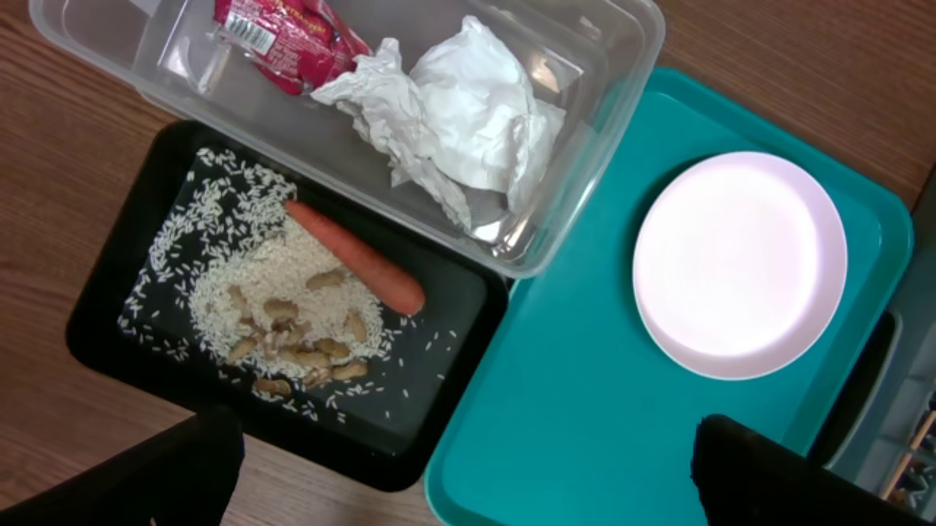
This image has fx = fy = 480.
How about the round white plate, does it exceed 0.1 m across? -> Yes.
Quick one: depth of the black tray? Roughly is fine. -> Approx. 0.39 m.
